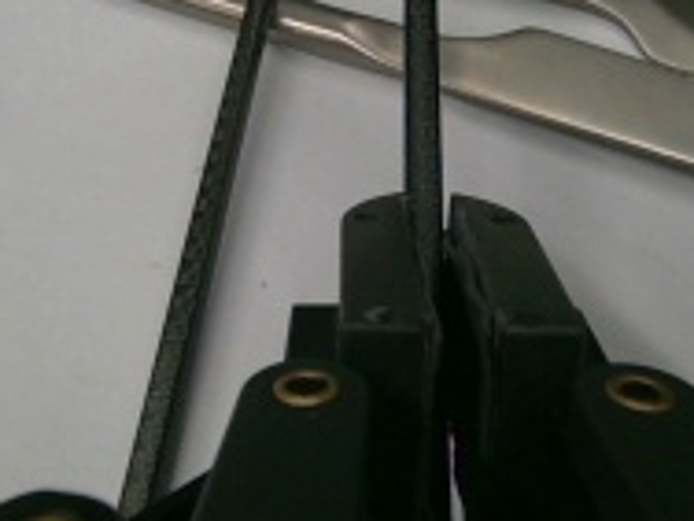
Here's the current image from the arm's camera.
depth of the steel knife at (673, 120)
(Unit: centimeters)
About 14.7 cm.
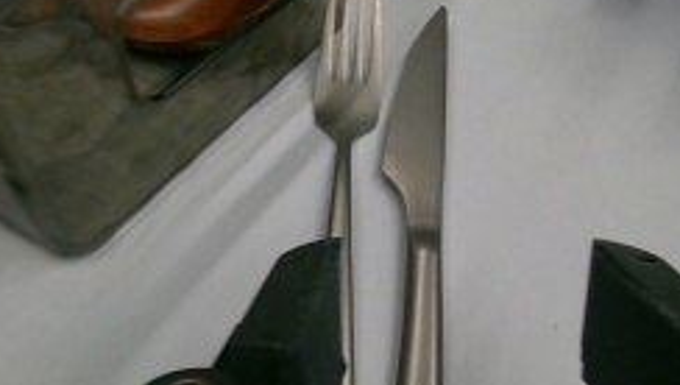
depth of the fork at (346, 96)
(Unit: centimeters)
About 22.4 cm.
